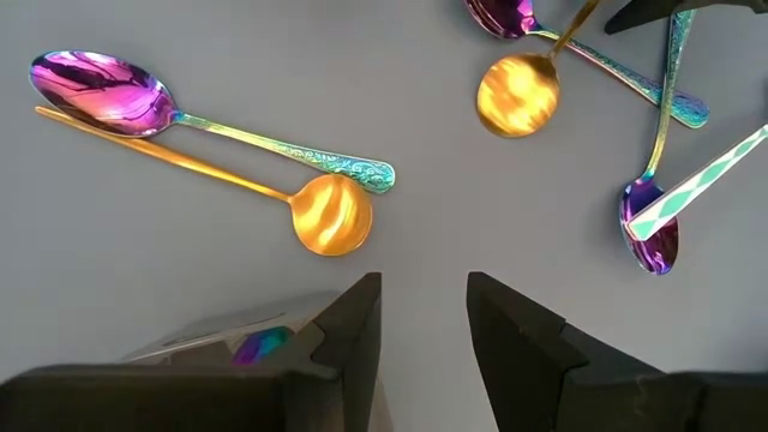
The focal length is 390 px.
(1) For a person facing the camera, which one is on their right, the iridescent spoon at pixel x=142, y=103 or the gold spoon at pixel x=331, y=216? Return JSON.
Solution: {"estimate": "the iridescent spoon"}
(2) If the arm must grab whichever item is horizontally nearer the right edge of the image, which does it take, the gold spoon at pixel x=331, y=216 or the iridescent spoon at pixel x=142, y=103? Return JSON.
Solution: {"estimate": "the gold spoon"}
